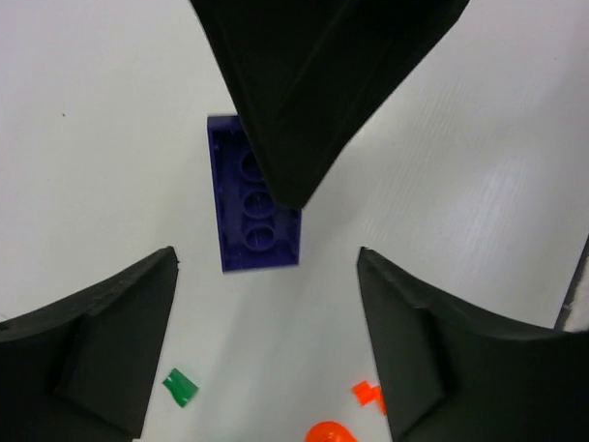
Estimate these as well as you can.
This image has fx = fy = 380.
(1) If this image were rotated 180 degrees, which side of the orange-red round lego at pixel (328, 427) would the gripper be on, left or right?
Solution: right
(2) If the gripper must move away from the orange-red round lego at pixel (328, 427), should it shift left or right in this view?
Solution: left
